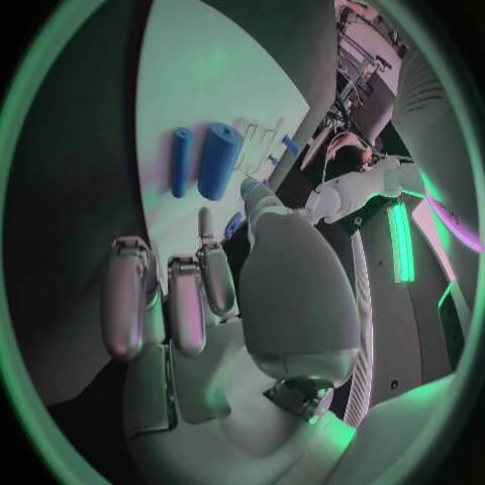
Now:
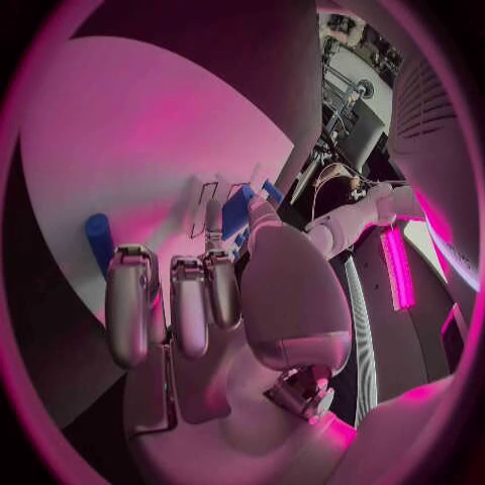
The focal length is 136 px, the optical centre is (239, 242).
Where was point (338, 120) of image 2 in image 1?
[353, 90]
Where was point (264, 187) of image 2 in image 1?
[283, 140]
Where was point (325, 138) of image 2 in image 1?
[339, 106]
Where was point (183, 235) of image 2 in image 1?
hidden
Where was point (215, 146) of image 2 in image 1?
[256, 96]
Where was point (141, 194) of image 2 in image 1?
[207, 120]
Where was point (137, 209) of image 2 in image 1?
[201, 132]
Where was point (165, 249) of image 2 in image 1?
hidden
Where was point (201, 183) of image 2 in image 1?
[246, 122]
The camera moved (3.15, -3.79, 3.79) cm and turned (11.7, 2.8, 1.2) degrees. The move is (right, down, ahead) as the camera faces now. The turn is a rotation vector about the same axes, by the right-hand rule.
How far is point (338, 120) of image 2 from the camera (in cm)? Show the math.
In image 1: (353, 90)
Lens distortion: too large to triangulate
Depth ≈ 88.7 cm
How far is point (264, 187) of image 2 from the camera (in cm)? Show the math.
In image 1: (283, 140)
Lens distortion: too large to triangulate
Depth ≈ 25.1 cm
